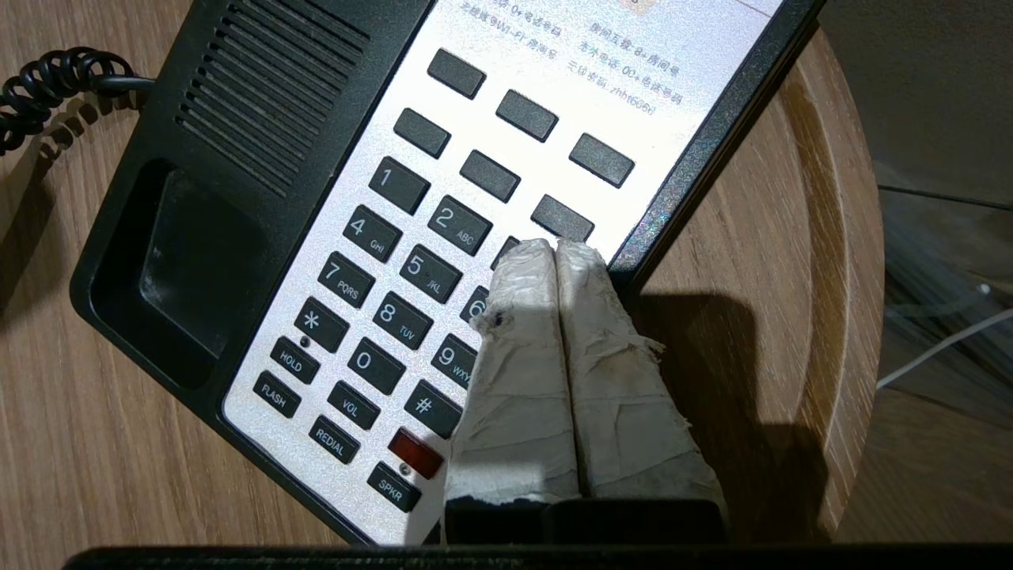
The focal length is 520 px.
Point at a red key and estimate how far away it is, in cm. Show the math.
Position in the image: (420, 456)
Endpoints: (394, 437), (437, 470)
Apparent size = √((437 − 394)² + (470 − 437)²) = 54 px
Physical size ≈ 1.4 cm
Depth = focal length × physical size / apparent size = 520 × 1.4 / 54 = 13.5 cm
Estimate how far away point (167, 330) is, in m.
0.16
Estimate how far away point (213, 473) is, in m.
0.18
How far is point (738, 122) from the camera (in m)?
0.11
